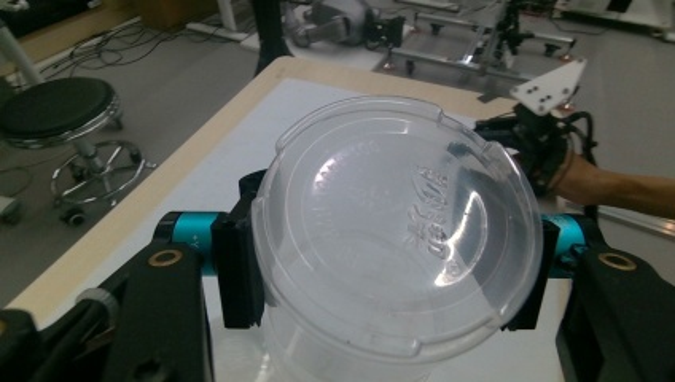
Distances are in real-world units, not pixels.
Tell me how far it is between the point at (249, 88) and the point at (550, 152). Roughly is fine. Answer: ~0.6 m
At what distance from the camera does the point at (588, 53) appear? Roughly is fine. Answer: ~1.9 m
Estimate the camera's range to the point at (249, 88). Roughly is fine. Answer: ~0.7 m
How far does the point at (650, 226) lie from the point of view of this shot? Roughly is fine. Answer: ~1.2 m
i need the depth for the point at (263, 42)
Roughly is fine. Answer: ~1.4 m
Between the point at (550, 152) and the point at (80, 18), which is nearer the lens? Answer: the point at (550, 152)
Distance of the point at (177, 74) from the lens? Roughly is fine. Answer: ~1.9 m
